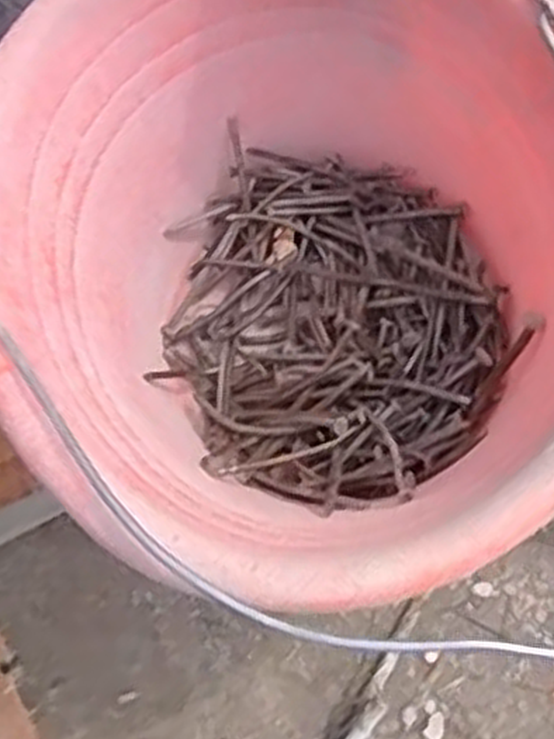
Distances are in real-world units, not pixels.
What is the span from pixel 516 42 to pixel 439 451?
16.4cm

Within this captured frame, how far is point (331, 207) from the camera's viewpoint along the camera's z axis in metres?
0.439

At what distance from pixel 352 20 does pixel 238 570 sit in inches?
9.14

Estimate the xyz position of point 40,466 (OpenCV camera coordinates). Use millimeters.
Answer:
(-68, 26, 280)

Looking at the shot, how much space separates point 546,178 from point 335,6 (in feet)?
0.390

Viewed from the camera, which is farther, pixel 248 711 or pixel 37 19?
pixel 248 711

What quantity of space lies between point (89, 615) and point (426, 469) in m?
0.210

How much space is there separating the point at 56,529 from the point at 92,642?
5.8cm

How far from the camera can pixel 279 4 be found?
0.377m

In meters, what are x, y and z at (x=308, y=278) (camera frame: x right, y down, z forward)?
(0.015, -0.045, 0.444)

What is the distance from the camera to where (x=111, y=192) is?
402 millimetres

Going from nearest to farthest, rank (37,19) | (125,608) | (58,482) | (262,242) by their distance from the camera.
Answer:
(58,482)
(37,19)
(262,242)
(125,608)

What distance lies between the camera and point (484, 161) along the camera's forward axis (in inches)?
15.17

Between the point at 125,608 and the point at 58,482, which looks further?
the point at 125,608

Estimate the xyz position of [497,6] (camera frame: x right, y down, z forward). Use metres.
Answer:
(0.075, -0.123, 0.303)

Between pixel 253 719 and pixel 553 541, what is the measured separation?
17.3 cm

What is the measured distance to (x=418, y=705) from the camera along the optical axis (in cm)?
48.1

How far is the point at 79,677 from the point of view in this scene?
0.498 metres

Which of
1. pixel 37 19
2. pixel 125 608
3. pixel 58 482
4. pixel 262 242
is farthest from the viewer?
pixel 125 608

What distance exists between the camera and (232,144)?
0.435m

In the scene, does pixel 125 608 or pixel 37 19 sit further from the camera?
pixel 125 608

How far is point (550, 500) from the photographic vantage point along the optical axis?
0.259m

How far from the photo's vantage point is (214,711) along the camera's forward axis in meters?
0.489
